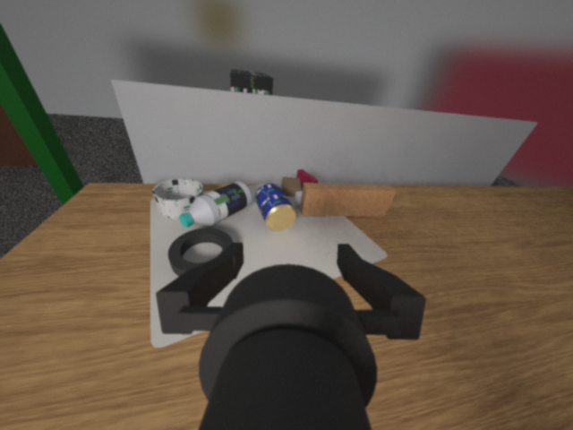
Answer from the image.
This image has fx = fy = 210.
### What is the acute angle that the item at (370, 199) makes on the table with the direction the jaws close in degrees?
About 10°.

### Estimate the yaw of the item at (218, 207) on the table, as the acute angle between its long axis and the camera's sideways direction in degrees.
About 53°.

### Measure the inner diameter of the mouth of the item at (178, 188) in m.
About 0.101 m.

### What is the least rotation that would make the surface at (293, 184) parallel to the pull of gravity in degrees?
About 89°.

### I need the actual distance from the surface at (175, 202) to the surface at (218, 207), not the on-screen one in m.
About 0.098 m.

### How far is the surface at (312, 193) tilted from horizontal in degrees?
About 88°.

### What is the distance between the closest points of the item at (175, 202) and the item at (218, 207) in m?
About 0.012 m.

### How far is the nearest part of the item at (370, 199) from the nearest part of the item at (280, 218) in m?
About 0.039 m.

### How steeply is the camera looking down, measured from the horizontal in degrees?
About 35°.

